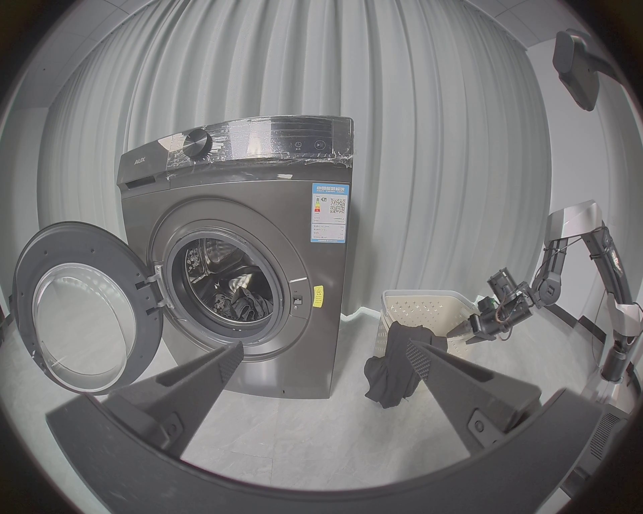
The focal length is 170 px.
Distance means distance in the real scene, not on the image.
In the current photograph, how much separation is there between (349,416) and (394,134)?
4.176ft

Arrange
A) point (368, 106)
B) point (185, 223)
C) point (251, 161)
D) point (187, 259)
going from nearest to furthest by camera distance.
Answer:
point (251, 161) → point (185, 223) → point (187, 259) → point (368, 106)

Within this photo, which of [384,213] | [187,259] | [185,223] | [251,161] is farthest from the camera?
[384,213]

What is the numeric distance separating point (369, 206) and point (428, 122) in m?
0.58

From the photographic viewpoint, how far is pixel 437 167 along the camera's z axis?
76.7 centimetres

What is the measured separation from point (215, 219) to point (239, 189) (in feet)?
0.29

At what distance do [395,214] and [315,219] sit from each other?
2.303ft

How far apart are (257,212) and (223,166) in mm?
111

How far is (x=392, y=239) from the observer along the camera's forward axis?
3.011 ft

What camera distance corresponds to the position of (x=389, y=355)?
47.3cm

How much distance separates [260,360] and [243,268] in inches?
14.91

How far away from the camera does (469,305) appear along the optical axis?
564 millimetres

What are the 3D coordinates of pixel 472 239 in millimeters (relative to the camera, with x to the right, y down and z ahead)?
(1001, -119, 923)

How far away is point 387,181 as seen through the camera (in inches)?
33.22

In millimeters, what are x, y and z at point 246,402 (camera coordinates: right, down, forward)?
(-283, 548, 507)

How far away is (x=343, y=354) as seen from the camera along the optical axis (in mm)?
771

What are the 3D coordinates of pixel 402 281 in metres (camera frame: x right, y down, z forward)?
(0.513, 0.156, 1.038)

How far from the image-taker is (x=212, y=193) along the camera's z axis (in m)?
0.30

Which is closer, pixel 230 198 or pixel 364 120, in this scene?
pixel 230 198

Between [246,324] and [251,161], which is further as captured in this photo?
[246,324]

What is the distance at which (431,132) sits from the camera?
2.311 feet

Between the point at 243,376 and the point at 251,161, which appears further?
the point at 243,376

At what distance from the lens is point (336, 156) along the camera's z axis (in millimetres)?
276
